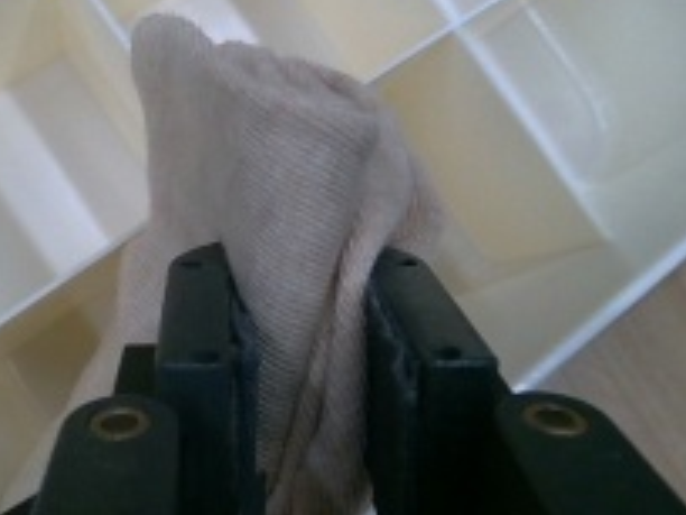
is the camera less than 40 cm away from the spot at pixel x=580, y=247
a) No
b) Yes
b
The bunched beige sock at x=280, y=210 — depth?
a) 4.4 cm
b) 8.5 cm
b
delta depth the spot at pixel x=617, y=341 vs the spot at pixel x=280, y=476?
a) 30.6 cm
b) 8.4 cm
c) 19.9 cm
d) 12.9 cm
d
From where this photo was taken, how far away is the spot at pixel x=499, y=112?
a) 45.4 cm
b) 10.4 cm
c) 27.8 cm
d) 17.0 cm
d
